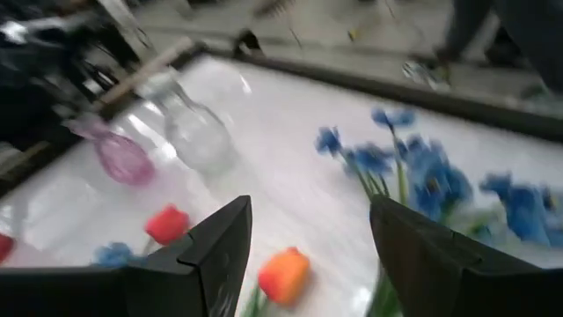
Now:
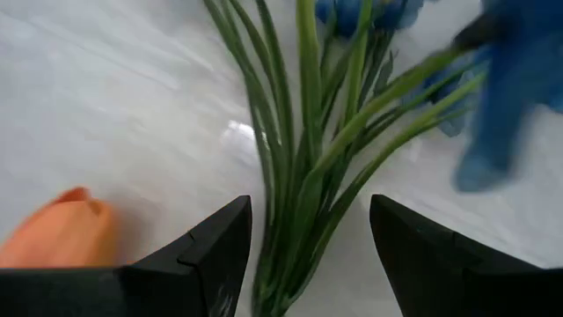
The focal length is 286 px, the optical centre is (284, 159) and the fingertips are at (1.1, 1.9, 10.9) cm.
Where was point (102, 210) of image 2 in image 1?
[303, 258]
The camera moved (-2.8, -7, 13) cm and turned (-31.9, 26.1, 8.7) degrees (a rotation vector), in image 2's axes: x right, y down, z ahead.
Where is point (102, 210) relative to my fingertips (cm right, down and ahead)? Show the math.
Match in image 1: (303, 258)
Lens distortion: small
With the camera's turn undone = (303, 258) rotated by (31.9, -26.1, -8.7) degrees = (168, 99)
Parallax in y = 99 - 210 = -111 px
Pixels from centre = 99 - 159 = -60 px
Depth = (focal length · move down - pixels from centre · move ahead) / parallax = (286 · (-7) - (-60) · 13) / (-111) = (-2002 - (-780)) / (-111) = -1222 / (-111) = 11.0 cm
Right of the camera = (x - centre x) · depth / focal length = (102 - 284) · 11.0 / 286 = -7.0 cm
Down from the camera = (y - centre y) · depth / focal length = (210 - 159) · 11.0 / 286 = 2.0 cm
Offset = (right, down, depth) - fingertips = (-7.0, 2.0, 11.0) - (1.1, 1.9, 10.9) = (-8.1, 0.1, 0.1) cm
Between the fingers? no
